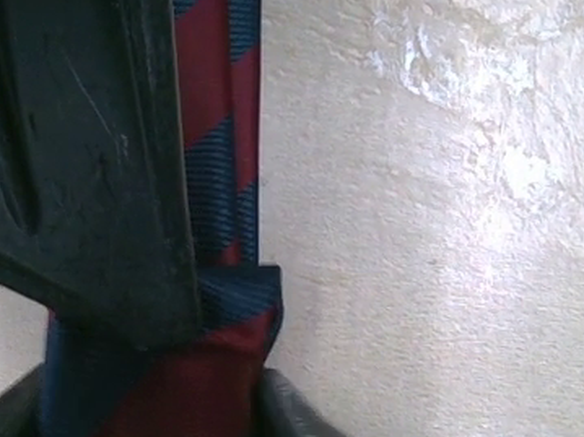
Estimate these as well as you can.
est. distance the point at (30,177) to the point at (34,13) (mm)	21
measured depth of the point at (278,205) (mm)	157
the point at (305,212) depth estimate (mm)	157
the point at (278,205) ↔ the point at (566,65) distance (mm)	70
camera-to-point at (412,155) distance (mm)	160
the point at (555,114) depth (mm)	163
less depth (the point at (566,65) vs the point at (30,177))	point at (30,177)
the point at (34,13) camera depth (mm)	78
